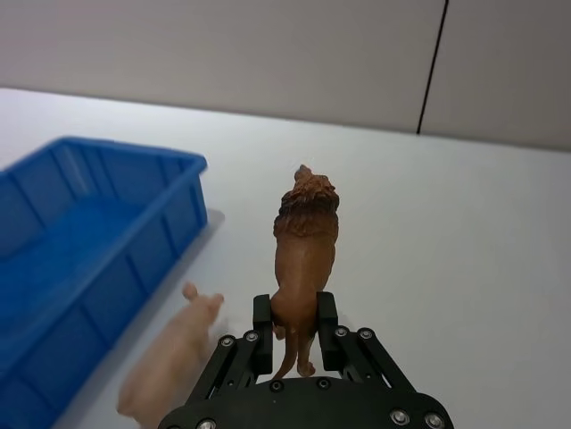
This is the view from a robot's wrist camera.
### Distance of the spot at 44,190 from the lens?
0.357 m

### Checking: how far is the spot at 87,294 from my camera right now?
0.217 m

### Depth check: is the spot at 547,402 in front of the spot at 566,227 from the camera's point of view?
yes

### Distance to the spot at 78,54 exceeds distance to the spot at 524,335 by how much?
0.353 m

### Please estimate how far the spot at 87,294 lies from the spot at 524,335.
0.303 m

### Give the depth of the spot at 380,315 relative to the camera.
0.274 m

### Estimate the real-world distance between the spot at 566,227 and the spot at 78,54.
0.748 m

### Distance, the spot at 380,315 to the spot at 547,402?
0.113 m

